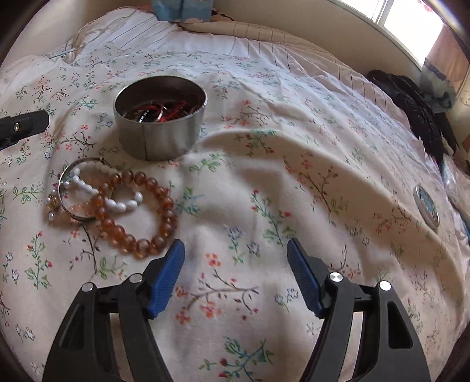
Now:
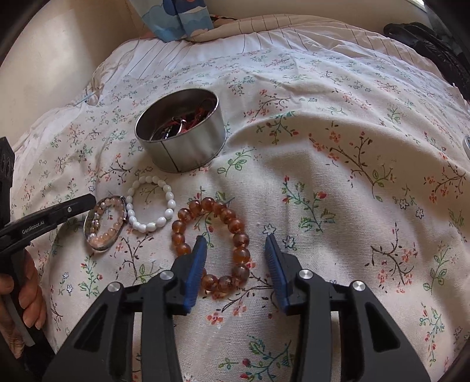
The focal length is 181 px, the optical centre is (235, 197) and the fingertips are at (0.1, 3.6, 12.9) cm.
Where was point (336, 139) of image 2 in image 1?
[307, 166]
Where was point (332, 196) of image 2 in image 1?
[295, 216]
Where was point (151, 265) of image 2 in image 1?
[113, 259]
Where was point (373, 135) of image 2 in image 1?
[340, 171]
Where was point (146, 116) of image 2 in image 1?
[127, 91]
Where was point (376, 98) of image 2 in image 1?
[345, 136]
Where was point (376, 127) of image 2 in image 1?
[343, 164]
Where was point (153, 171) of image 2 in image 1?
[118, 153]
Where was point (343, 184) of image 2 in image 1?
[306, 207]
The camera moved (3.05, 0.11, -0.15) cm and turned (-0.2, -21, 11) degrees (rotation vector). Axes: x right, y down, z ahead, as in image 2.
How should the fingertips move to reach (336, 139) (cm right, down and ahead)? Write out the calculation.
Same point in image 1: (307, 166)
Lens distortion: too large to triangulate
Depth ≈ 13.2 cm
Right of the camera ≈ 8.6 cm
Down from the camera ≈ -5.0 cm
Offset = (right, down, depth) − fingertips = (8.6, -5.0, 13.2) − (0.1, 3.6, 12.9) = (8.5, -8.6, 0.3) cm
Between the fingers? no
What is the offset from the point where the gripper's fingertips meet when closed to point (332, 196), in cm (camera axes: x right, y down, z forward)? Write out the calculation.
Same point in image 1: (295, 216)
Lens distortion: too large to triangulate
Depth ≈ 12.0 cm
Right of the camera ≈ 7.1 cm
Down from the camera ≈ 0.0 cm
Offset = (right, down, depth) − fingertips = (7.1, 0.0, 12.0) − (0.1, 3.6, 12.9) = (7.0, -3.6, -0.9) cm
Between the fingers? no
